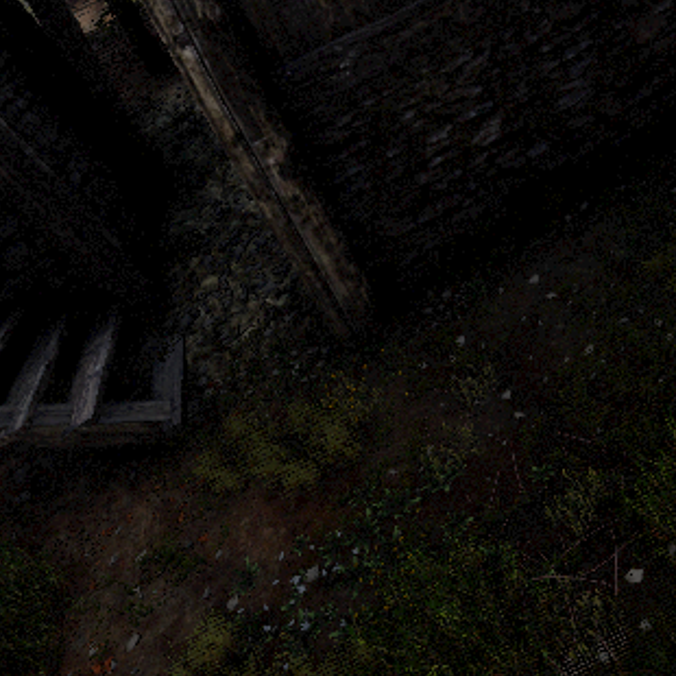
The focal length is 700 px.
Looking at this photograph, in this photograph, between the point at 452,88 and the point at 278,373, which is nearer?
the point at 452,88

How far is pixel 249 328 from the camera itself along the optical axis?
8.08 meters

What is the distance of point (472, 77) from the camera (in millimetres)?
5929

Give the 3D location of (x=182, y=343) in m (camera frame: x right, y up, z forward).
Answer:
(-1.68, 0.01, 8.50)

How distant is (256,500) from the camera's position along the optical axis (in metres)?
6.40

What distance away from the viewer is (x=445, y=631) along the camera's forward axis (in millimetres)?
4161

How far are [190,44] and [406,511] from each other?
3.87 metres

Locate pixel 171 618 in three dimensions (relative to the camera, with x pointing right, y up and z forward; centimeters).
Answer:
(-118, -206, 607)

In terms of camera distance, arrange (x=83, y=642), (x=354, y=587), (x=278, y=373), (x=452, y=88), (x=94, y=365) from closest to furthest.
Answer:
(x=354, y=587) < (x=452, y=88) < (x=83, y=642) < (x=278, y=373) < (x=94, y=365)

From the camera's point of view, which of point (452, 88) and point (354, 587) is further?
point (452, 88)

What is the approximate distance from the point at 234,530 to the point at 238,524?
57 mm

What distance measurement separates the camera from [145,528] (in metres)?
7.01

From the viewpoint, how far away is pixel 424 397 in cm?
607

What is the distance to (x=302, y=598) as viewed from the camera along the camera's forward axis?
543 centimetres

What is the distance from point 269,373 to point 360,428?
4.94 feet

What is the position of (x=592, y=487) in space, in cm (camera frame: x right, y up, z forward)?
(167, -95, 452)

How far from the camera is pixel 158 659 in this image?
5842 mm

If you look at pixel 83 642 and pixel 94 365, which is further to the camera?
pixel 94 365

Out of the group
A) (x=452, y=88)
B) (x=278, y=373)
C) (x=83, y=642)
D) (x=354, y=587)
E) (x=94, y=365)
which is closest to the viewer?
(x=354, y=587)

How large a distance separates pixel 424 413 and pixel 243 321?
9.76 feet

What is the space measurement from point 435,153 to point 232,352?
125 inches

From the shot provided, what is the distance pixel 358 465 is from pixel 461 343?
1340 millimetres

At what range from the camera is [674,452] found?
4.22 metres
